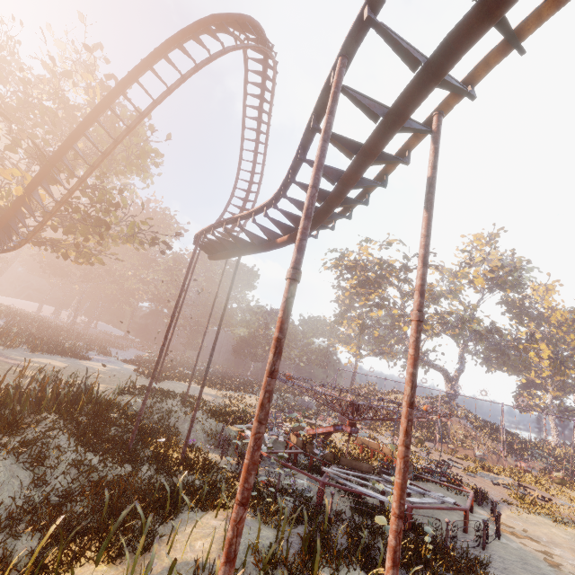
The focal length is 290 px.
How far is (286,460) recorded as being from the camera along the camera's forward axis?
15023 mm

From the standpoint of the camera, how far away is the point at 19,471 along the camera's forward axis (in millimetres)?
7645

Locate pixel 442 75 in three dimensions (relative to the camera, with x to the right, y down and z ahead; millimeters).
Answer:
(2188, -2987, 4059)

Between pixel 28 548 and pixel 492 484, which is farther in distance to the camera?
pixel 492 484

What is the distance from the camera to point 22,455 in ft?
26.2

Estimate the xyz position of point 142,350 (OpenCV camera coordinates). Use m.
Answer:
(-32.62, 14.24, 64.62)

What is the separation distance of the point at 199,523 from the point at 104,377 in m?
17.9

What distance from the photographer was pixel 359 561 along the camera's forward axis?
8141 mm

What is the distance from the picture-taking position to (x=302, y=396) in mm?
43500

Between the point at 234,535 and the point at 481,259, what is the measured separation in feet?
197

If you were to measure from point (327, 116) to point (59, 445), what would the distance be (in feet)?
37.6

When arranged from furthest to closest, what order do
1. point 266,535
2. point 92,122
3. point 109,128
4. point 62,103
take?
point 109,128 → point 62,103 → point 92,122 → point 266,535

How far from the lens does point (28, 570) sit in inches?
218

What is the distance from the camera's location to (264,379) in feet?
11.3

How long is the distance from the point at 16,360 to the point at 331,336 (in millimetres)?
59410

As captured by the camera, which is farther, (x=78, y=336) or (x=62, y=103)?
(x=78, y=336)

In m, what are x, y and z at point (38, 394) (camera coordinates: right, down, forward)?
(-9.02, 3.89, 10.41)

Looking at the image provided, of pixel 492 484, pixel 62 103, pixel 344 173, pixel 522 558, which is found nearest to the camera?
pixel 344 173

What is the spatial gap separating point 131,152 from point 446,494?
28.5m

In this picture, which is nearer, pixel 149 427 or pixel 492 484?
pixel 149 427

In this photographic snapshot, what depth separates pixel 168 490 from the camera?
8039 mm

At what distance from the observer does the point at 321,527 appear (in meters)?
9.00

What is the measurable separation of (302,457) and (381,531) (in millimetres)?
7548
